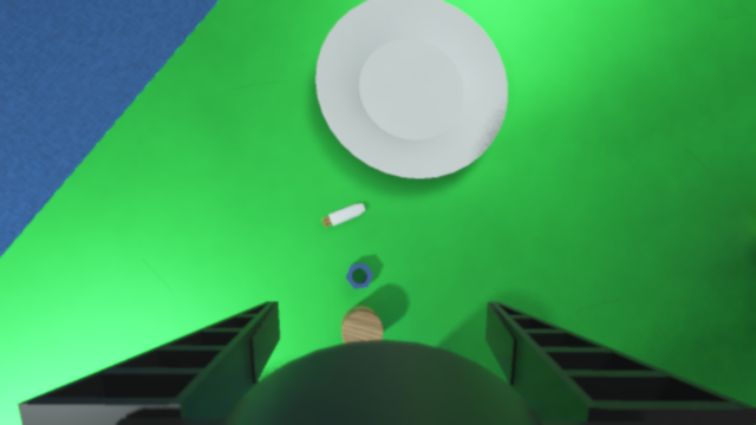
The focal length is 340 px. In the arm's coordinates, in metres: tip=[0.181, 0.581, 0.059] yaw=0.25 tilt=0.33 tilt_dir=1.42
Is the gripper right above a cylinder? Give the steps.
Cylinder: pixel (360, 325)
Where the gripper would land: (357, 286)
Gap right in the picture ≈ 0.001 m
Gap up in the picture ≈ -0.027 m
Picture right, in the arm's axes = (cos(yaw), sin(yaw)) = (cos(0.25), sin(0.25)) = (0.969, 0.247)
Picture up, in the arm's axes = (-sin(yaw), cos(yaw)) = (-0.247, 0.969)
Move = gap right · picture right + gap up · picture up = 0.001 · (0.969, 0.247) + (-0.027) · (-0.247, 0.969) = (0.008, -0.026) m
New position = tip + move = (0.181, 0.581) + (0.008, -0.026) = (0.189, 0.555) m
Length of the move = √(0.008² + (-0.026)²) = 0.027 m
Lined up (within 0.02 m)? 0.027 ≥ 0.02, so no
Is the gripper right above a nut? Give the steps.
Nut: pixel (367, 275)
Where the gripper would land: (357, 286)
Gap right in the picture ≈ 0.007 m
Gap up in the picture ≈ 0.008 m
Picture right, in the arm's axes = (cos(yaw), sin(yaw)) = (cos(0.25), sin(0.25)) = (0.969, 0.247)
Picture up, in the arm's axes = (-sin(yaw), cos(yaw)) = (-0.247, 0.969)
Move = gap right · picture right + gap up · picture up = 0.007 · (0.969, 0.247) + 0.008 · (-0.247, 0.969) = (0.005, 0.009) m
New position = tip + move = (0.181, 0.581) + (0.005, 0.009) = (0.186, 0.590) m
Length of the move = √(0.005² + 0.009²) = 0.010 m
Lined up (within 0.02 m)? 0.010 < 0.02, so yes
